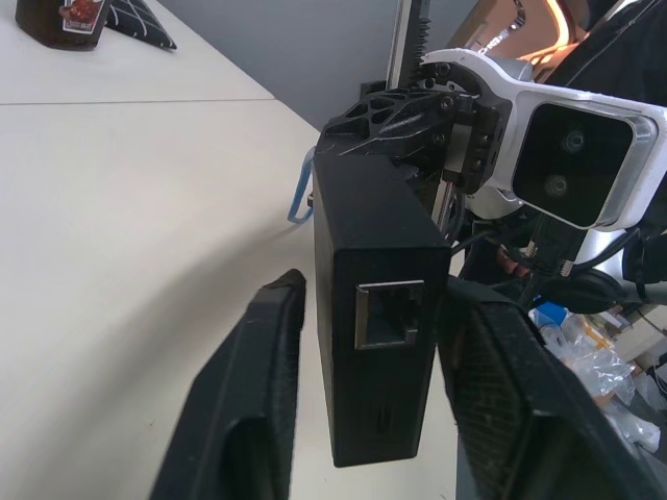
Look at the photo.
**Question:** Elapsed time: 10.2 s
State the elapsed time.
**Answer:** 10.2 s

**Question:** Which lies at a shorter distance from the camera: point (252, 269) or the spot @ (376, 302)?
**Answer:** That's the spot @ (376, 302).

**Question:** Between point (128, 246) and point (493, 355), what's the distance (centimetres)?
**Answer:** That's roughly 23.5 cm.

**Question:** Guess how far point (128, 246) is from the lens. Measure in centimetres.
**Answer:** It's about 24.7 cm away.

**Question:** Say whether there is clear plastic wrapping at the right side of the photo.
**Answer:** Yes, there is.

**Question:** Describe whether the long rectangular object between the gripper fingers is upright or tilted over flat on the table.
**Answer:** It is held lengthwise between the two grippers, off the table.

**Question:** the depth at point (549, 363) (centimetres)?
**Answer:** Approximately 6.5 cm.

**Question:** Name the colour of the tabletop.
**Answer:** The tabletop is white.

